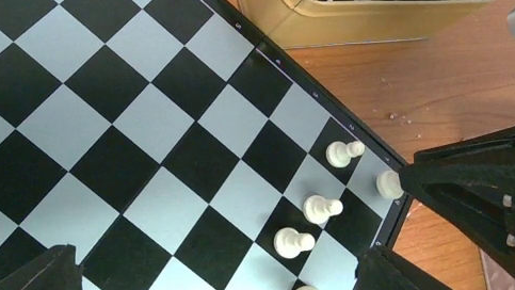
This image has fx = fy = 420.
In a straight line, how far is the board located at (x=76, y=95) from the fingertips?
Answer:
Approximately 5.6 in
Let me know the depth of the white pawn located at (x=292, y=242).
Answer:
Approximately 8.5 in
Compute the lateral displacement of the white pawn located at (x=292, y=242) from the center of the fingertips.
Answer:
1.5 in to the right
